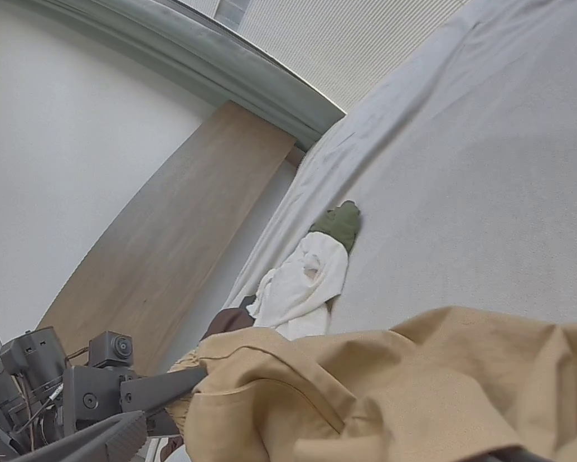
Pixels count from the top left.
Question: I'd like the distance from the camera to pixel (x=228, y=281). Give it in centimetres.
Answer: 105.1

Question: How far does pixel (x=419, y=195) lie from the point of view of this shot (centimetres)?
Answer: 32.9

Question: Quick one: how much further out is pixel (x=303, y=107) than pixel (x=301, y=329) (centimetres)?
Answer: 92.5

Question: Which is closer to where the photo was taken from, pixel (x=387, y=213) or pixel (x=155, y=73)?
Answer: pixel (x=387, y=213)

Question: In this picture, how far from the camera is pixel (x=276, y=127) (centimetres)?
Answer: 140.0

